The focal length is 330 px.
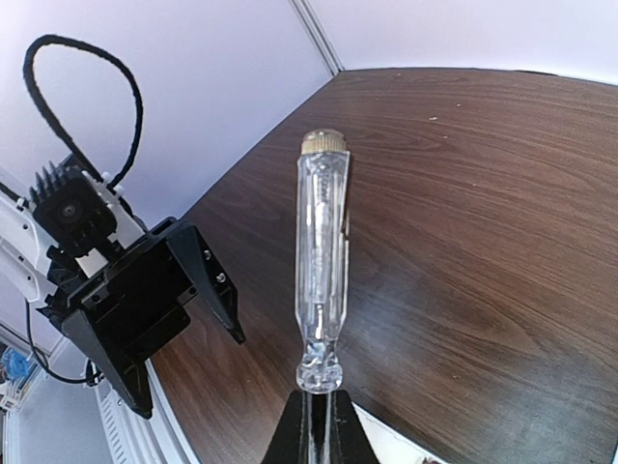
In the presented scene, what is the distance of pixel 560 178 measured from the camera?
0.918 feet

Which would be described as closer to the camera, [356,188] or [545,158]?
[545,158]

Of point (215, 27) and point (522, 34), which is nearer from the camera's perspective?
point (522, 34)

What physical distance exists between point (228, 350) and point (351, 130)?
38.7cm

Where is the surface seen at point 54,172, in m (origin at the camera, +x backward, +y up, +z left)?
(-0.131, 0.030, 0.134)

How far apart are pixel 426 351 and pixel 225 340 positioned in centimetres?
22.5

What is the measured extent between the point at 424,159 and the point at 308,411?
1.241 feet

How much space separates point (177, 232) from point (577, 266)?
1.040ft

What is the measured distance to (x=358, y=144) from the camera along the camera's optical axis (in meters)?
0.490

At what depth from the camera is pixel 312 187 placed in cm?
8.7

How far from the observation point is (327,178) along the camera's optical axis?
86mm

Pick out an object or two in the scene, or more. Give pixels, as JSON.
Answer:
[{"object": "clear-handled screwdriver", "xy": [320, 256]}]

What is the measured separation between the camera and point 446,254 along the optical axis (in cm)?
29.7

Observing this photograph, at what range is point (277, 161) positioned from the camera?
0.574m

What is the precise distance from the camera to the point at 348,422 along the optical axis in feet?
0.234

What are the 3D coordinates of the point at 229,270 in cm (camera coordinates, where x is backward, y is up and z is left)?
(-43.7, -5.5, 11.5)

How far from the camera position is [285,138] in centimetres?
62.1

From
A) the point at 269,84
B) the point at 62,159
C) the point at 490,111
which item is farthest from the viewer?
the point at 269,84
